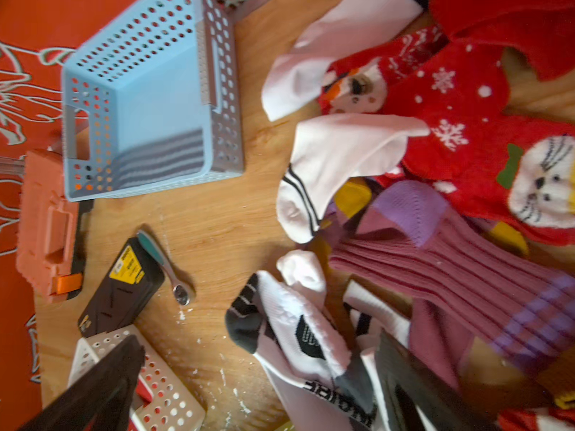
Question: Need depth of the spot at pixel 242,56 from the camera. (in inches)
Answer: 12.1

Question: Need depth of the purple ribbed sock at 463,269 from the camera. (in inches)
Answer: 7.8

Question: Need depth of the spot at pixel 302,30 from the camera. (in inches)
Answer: 10.9

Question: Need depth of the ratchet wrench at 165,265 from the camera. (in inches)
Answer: 14.3

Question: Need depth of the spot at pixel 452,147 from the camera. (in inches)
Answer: 7.7

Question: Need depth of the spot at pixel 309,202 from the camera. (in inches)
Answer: 8.5

